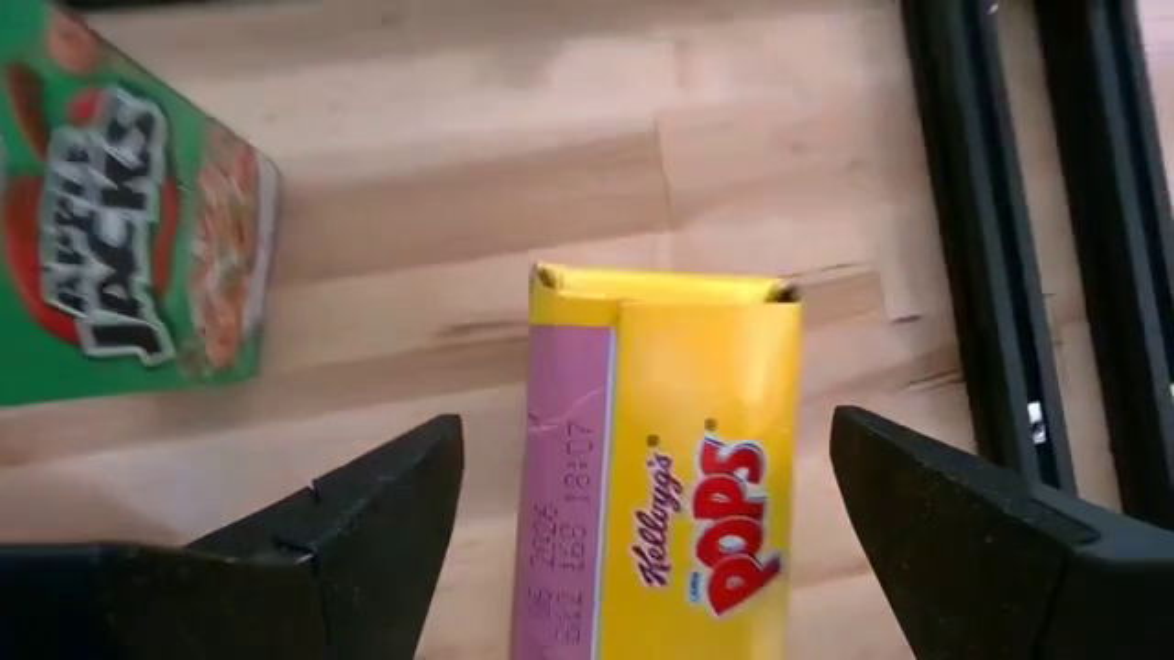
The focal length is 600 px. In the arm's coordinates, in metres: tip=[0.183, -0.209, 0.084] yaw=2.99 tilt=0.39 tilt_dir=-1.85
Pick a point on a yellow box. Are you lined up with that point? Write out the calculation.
Yellow box: pixel (664, 457)
Spot straight below the gripper: (656, 432)
Error right in the picture ≈ -0.003 m
Error up in the picture ≈ 0.001 m
Picture right, in the arm's axes = (cos(yaw), sin(yaw)) = (cos(2.99), sin(2.99)) = (-0.989, 0.151)
Picture up, in the arm's axes = (-sin(yaw), cos(yaw)) = (-0.151, -0.989)
Move = error right × picture right + error up × picture up = -0.003 × (-0.989, 0.151) + 0.001 × (-0.151, -0.989) = (0.003, -0.001) m
Target = tip + move = (0.183, -0.209) + (0.003, -0.001) = (0.186, -0.210) m
Length of the move = √(0.003² + (-0.001)²) = 0.003 m
Lined up (within 0.02 m)? 0.003 < 0.02, so yes
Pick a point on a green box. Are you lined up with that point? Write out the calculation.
Green box: pixel (120, 231)
Spot straight below the gripper: (656, 432)
Error right in the picture ≈ -0.113 m
Error up in the picture ≈ 0.039 m
Picture right, in the arm's axes = (cos(yaw), sin(yaw)) = (cos(2.99), sin(2.99)) = (-0.989, 0.151)
Picture up, in the arm's axes = (-sin(yaw), cos(yaw)) = (-0.151, -0.989)
Move = error right × picture right + error up × picture up = -0.113 × (-0.989, 0.151) + 0.039 × (-0.151, -0.989) = (0.106, -0.056) m
Target = tip + move = (0.183, -0.209) + (0.106, -0.056) = (0.289, -0.265) m
Length of the move = √(0.106² + (-0.056)²) = 0.120 m
Lined up (within 0.02 m)? 0.120 ≥ 0.02, so no
